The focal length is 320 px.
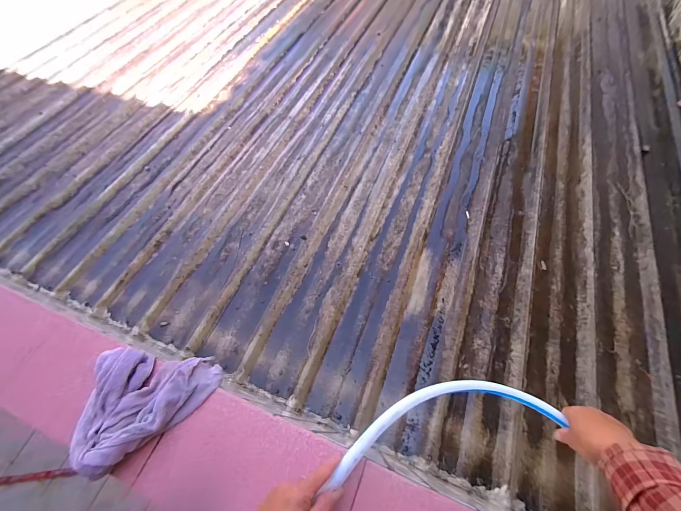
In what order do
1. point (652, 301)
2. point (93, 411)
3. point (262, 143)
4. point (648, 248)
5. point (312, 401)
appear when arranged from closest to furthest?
point (93, 411), point (312, 401), point (652, 301), point (648, 248), point (262, 143)

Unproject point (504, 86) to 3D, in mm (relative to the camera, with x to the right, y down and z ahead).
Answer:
(931, -955, 1796)

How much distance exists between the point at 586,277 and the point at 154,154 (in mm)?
2002

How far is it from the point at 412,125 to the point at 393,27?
1.05 metres

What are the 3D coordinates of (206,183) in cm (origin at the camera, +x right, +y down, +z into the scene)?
(-63.8, -34.0, 151.1)

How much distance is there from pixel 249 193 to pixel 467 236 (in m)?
0.98

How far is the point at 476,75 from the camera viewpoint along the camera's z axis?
73.84 inches

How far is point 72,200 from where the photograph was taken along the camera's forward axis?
4.840 ft

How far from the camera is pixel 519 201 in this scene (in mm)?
1368

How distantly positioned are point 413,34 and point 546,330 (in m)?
2.08

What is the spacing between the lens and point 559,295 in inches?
44.50

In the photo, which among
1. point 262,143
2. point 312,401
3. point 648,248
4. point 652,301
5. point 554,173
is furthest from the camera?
point 262,143

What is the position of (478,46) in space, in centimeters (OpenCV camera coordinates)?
(88.8, -134.3, 203.4)

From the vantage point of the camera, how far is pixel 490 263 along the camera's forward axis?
1.21 m

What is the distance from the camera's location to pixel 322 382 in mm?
1016

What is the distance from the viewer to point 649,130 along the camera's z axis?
5.068 feet

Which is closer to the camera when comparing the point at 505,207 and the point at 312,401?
the point at 312,401

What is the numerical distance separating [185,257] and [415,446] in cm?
106.8

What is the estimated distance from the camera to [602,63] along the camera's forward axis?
1.88 metres

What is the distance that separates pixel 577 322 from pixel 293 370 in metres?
0.97

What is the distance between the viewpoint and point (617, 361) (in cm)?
100.7

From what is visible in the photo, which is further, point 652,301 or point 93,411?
point 652,301
